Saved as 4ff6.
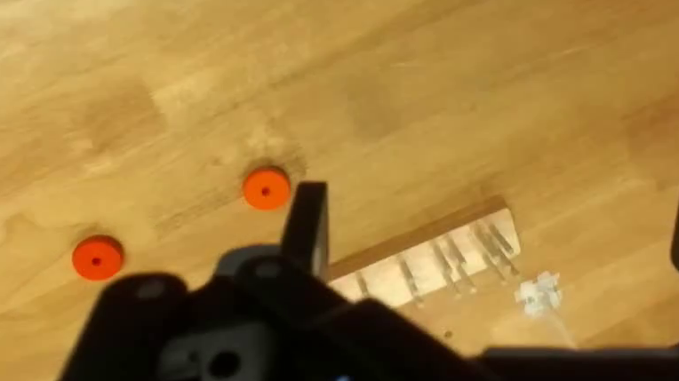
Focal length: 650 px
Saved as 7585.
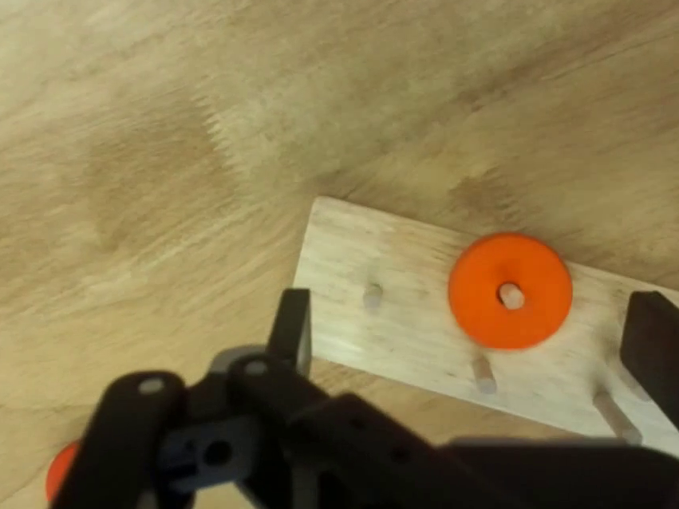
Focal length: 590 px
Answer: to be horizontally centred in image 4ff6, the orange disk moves right.
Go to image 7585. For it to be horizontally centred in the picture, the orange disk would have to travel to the left.
